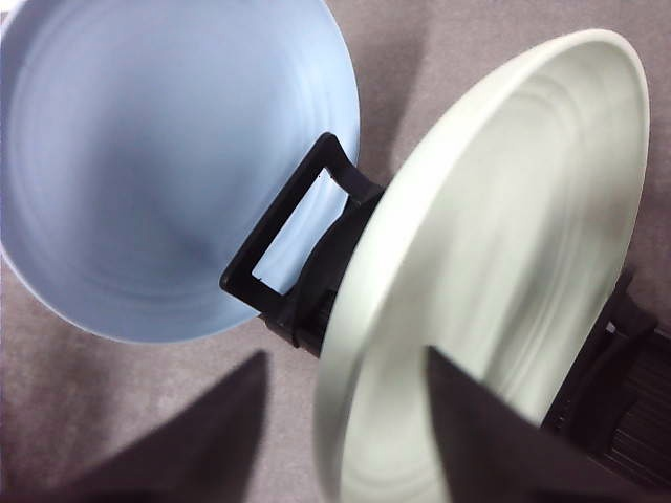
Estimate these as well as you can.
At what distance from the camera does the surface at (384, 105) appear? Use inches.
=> 14.1 in
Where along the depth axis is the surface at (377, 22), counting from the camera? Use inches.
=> 15.4 in
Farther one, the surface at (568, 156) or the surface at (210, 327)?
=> the surface at (210, 327)
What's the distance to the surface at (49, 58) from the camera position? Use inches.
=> 7.3 in
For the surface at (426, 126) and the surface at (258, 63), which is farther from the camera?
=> the surface at (426, 126)
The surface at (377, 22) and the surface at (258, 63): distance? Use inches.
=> 6.9 in
